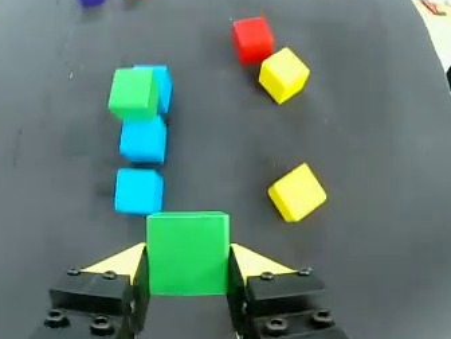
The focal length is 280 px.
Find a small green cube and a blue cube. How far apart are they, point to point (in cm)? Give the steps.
Small green cube: pixel (134, 97), depth: about 19.7 cm
Blue cube: pixel (137, 184), depth: about 21.0 cm
Gap in the image plane: about 6.4 cm
Depth gap = 21.0 - 19.7 = 1.3 cm
Total distance = sqrt(gap in the image plane^2 + depth gap^2) = sqrt(6.4^2 + 1.3^2) = 6.5 cm
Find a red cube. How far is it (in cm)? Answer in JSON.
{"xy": [253, 36], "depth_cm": 23.7}
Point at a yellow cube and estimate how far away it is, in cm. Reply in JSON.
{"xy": [298, 194], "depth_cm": 19.0}
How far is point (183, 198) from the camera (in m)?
0.23
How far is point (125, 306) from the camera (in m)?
0.07
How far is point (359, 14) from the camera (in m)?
0.27
